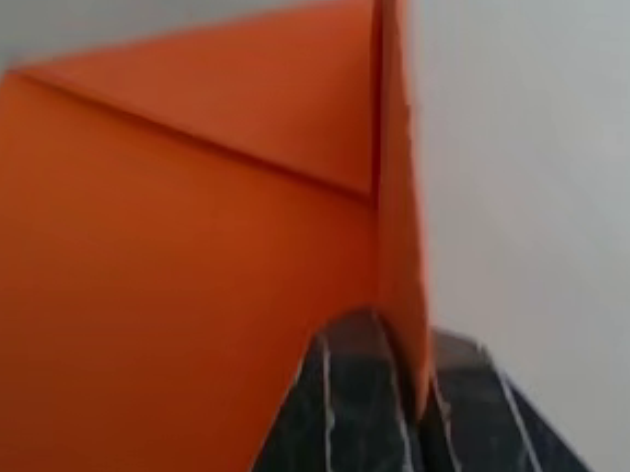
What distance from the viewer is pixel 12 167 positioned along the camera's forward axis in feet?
0.411

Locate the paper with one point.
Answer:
(125, 313)

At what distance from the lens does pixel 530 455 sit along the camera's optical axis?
0.066 metres

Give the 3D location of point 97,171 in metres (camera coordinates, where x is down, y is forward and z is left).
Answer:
(-0.010, 0.128, 0.032)

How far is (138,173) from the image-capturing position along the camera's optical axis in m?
0.130

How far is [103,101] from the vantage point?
13.5 cm

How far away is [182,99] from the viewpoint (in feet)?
0.463

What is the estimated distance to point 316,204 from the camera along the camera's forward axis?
0.455ft

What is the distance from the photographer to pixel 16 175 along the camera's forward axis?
125 millimetres

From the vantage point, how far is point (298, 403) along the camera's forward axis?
72 millimetres
